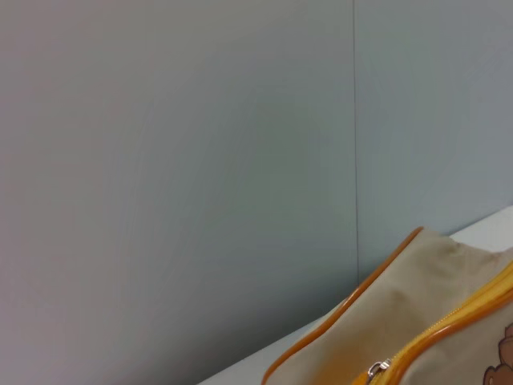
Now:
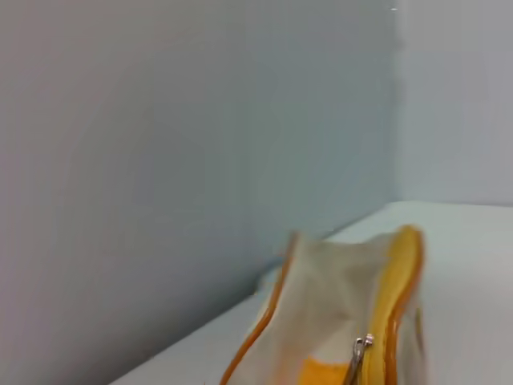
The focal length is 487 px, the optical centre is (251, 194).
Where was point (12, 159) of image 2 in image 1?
[141, 144]
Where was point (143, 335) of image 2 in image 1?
[247, 325]
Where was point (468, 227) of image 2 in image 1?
out of view
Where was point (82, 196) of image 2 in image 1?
[201, 183]
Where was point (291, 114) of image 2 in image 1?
[409, 106]
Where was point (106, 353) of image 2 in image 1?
[213, 339]
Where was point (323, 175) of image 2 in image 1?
[438, 173]
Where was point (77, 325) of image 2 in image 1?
[188, 309]
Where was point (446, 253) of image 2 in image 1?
out of view
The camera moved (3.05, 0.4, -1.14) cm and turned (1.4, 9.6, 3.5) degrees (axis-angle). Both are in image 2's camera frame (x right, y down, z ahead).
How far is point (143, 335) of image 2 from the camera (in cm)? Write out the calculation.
Same point in image 1: (247, 325)
Lens distortion: small
With the camera's turn undone = (247, 325) rotated by (-1.4, -9.6, -3.5) degrees = (173, 342)
Parallax in x = 173 − 143 = 30 px
Pixels from centre = 173 − 251 = -78 px
Depth = (focal length × move right − pixels from centre × move ahead) ÷ parallax = (487 × 3.05 − (-78) × (-1.14)) ÷ 30 = (1485.35 − 88.92) ÷ 30 = 1396.43 ÷ 30 = 46.5 cm
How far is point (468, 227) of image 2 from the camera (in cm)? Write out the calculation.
Same point in image 1: out of view, so can't triangulate
Estimated depth ≈ 71.0 cm
